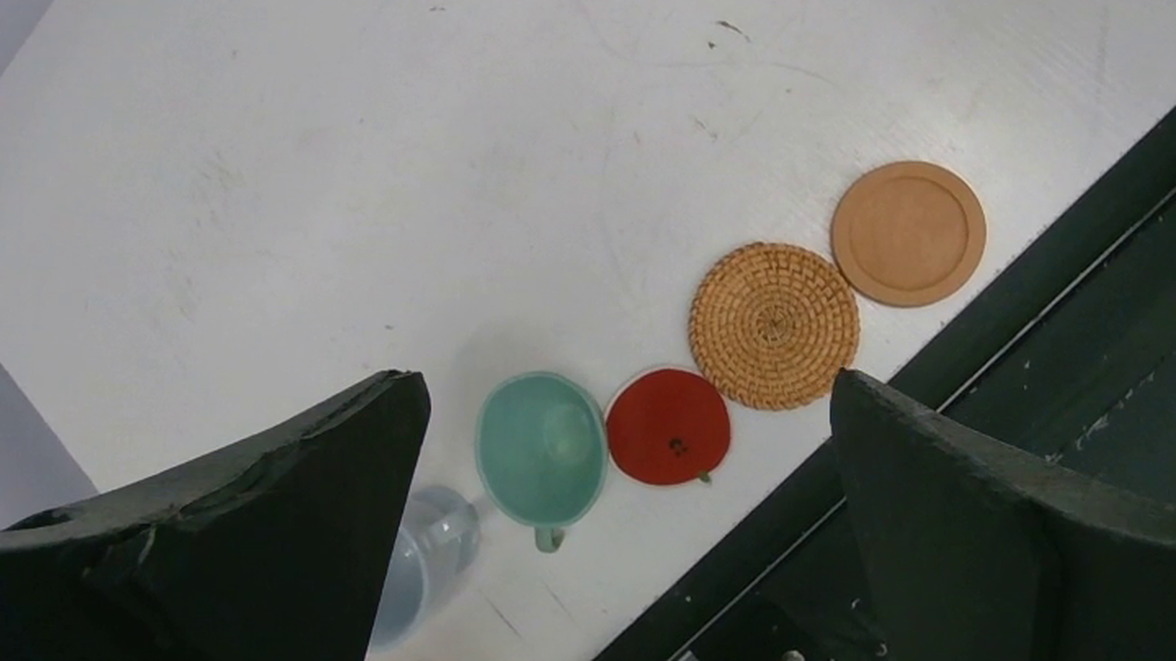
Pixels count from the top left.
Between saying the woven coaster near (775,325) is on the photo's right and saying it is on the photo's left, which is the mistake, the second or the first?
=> the second
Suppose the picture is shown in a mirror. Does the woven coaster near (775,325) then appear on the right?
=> no
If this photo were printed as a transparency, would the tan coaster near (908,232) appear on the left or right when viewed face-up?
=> right
